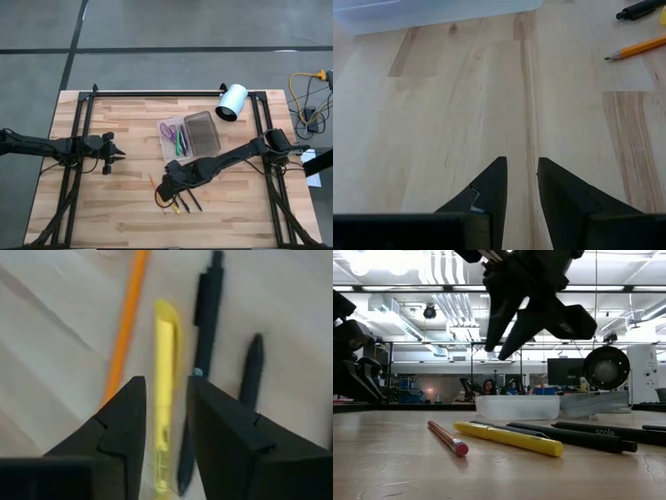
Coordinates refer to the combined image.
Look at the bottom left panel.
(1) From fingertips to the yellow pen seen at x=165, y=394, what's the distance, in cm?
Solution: 7.8 cm
